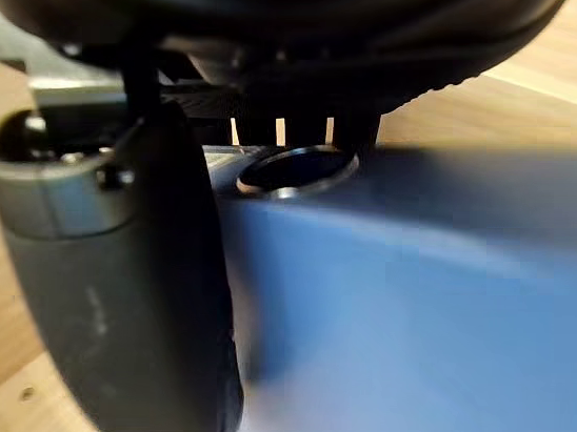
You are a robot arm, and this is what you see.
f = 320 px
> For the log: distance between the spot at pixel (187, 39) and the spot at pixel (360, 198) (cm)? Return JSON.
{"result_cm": 4.1}
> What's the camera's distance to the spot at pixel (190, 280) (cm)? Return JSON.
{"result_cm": 6.1}
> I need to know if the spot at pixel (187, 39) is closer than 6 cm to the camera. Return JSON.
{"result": true}
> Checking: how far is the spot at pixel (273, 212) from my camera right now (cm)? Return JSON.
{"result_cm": 6.3}
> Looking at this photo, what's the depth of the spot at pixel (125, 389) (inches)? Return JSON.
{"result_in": 2.5}
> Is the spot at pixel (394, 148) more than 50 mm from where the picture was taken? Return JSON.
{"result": true}
